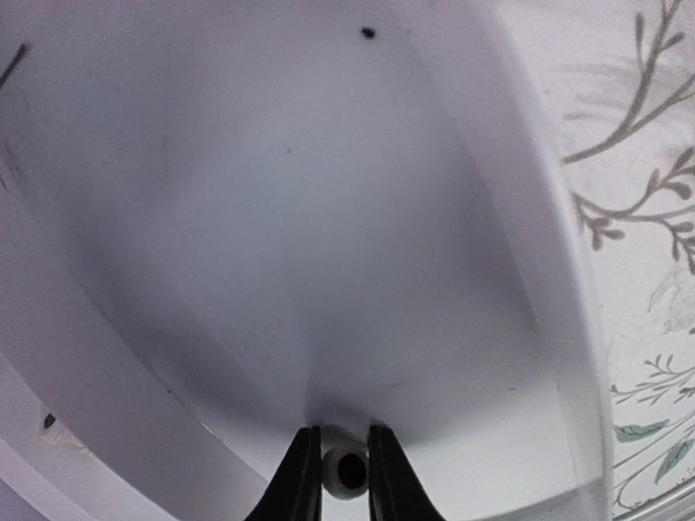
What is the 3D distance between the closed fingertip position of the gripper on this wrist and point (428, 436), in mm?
23

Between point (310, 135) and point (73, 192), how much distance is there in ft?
0.196

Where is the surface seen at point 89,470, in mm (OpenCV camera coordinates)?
(-112, 95, 117)

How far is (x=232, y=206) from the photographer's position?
68 millimetres

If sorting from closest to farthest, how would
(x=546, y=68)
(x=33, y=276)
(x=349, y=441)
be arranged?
(x=546, y=68), (x=33, y=276), (x=349, y=441)

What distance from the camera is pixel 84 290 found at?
84 mm

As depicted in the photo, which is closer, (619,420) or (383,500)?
(383,500)

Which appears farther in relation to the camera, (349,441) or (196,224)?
(349,441)

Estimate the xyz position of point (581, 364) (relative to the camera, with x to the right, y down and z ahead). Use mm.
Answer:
(59, 27, 76)

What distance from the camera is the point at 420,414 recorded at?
8.7 cm

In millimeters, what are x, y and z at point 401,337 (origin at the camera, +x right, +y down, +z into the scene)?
(12, 17, 77)

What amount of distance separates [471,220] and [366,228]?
1.9 cm

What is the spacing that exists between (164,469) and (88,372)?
0.034 meters

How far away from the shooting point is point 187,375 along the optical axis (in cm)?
9.2

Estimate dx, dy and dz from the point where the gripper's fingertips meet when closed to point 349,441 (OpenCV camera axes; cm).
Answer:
(0.1, 0.0, 0.1)

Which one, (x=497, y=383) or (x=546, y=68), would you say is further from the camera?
(x=497, y=383)

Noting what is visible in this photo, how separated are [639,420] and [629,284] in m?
0.058

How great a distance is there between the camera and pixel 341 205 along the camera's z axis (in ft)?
0.214

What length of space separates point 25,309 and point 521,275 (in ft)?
0.374

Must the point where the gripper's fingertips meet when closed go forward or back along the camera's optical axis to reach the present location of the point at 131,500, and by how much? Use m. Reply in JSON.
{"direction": "forward", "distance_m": 0.034}

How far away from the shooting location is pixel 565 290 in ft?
0.224

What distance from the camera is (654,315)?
6.8cm

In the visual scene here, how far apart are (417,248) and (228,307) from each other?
0.140 ft

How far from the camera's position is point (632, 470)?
9.6cm

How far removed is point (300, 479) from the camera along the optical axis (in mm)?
67

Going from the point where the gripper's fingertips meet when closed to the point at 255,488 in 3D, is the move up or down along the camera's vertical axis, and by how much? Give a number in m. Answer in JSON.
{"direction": "down", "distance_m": 0.028}

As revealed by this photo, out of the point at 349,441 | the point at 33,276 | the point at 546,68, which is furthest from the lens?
the point at 349,441
